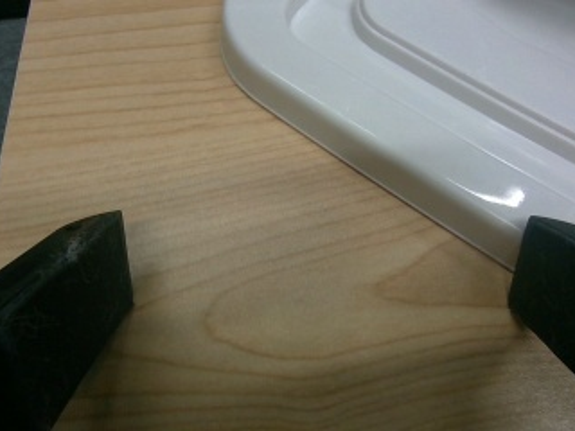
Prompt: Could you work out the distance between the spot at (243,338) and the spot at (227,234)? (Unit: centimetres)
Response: Somewhere around 2.8 cm.

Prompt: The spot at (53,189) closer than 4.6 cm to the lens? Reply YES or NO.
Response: NO

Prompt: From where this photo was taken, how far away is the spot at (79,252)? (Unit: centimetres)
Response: Somewhere near 6.7 cm.

